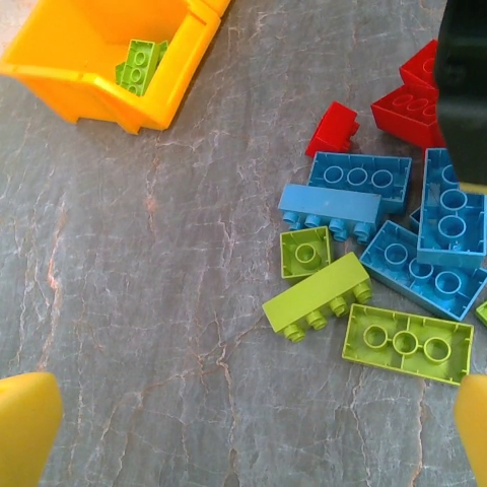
Input: how wide is the clamped lime brick at pixel [302, 308], more than 2 in?
[A] Yes [B] No
Output: [B]
Input: Tell me the actual length of the clamped lime brick at pixel [302, 308].
[A] 1.4 in [B] 0.8 in [C] 0.4 in [D] 2.5 in
Output: [D]
Input: the depth at the clamped lime brick at pixel [302, 308]?
[A] 17.4 in [B] 9.2 in [C] 32.8 in
Output: [B]
